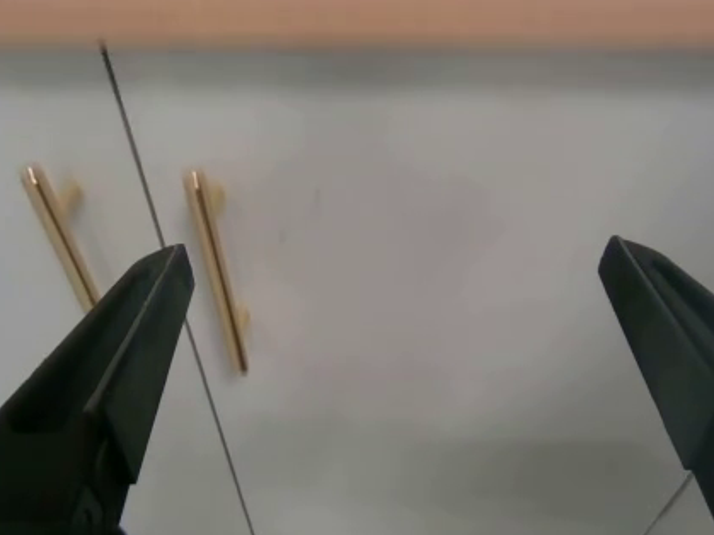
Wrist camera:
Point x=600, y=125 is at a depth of 25 centimeters.
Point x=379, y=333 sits 35 centimeters from the camera.
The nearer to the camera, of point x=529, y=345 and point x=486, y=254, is point x=486, y=254.
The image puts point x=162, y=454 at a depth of 47 centimeters.
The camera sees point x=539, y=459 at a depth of 46 centimeters.
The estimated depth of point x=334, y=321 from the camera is 34 centimeters.
